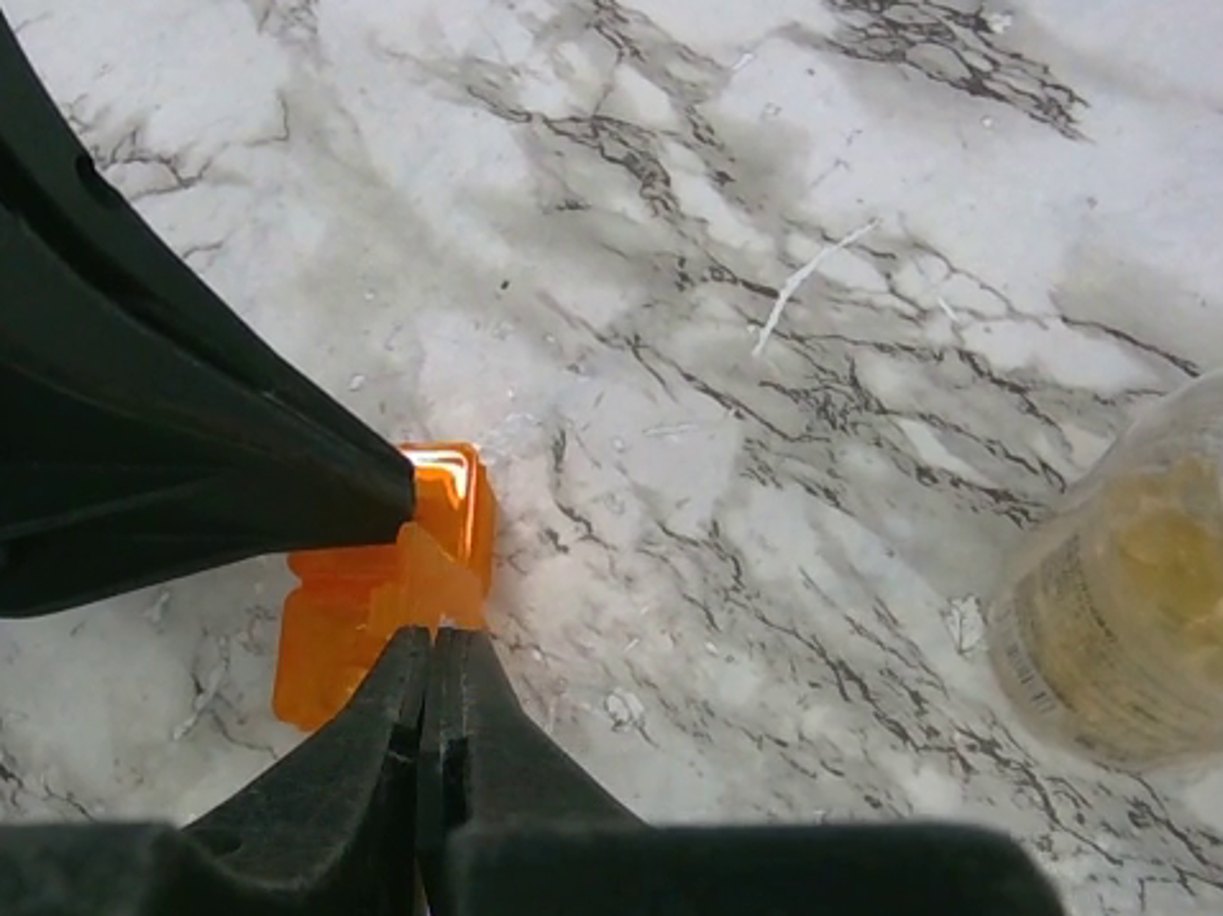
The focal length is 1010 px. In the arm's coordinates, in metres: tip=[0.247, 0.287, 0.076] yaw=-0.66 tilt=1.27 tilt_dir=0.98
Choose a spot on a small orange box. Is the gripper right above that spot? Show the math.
Small orange box: pixel (356, 594)
Spot straight below the gripper: (510, 720)
Gap right in the image ≈ -0.026 m
Gap up in the image ≈ 0.022 m
Image right, in the arm's axes = (cos(yaw), sin(yaw)) = (cos(-0.66), sin(-0.66)) = (0.790, -0.613)
Image up, in the arm's axes = (-sin(yaw), cos(yaw)) = (0.613, 0.790)
Move = gap right * image right + gap up * image up = -0.026 * (0.790, -0.613) + 0.022 * (0.613, 0.790) = (-0.007, 0.033) m
New position = tip + move = (0.247, 0.287) + (-0.007, 0.033) = (0.240, 0.320) m
Length of the move = sqrt((-0.007)^2 + 0.033^2) = 0.034 m
Lined up (within 0.02 m)? 0.034 >= 0.02, so no
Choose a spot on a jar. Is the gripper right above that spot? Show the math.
Jar: pixel (1139, 617)
Spot straight below the gripper: (510, 720)
Gap right in the image ≈ 0.095 m
Gap up in the image ≈ -0.002 m
Image right, in the arm's axes = (cos(yaw), sin(yaw)) = (cos(-0.66), sin(-0.66)) = (0.790, -0.613)
Image up, in the arm's axes = (-sin(yaw), cos(yaw)) = (0.613, 0.790)
Move = gap right * image right + gap up * image up = 0.095 * (0.790, -0.613) + (-0.002) * (0.613, 0.790) = (0.074, -0.060) m
New position = tip + move = (0.247, 0.287) + (0.074, -0.060) = (0.321, 0.227) m
Length of the move = sqrt(0.074^2 + (-0.060)^2) = 0.095 m
Lined up (within 0.02 m)? 0.095 >= 0.02, so no
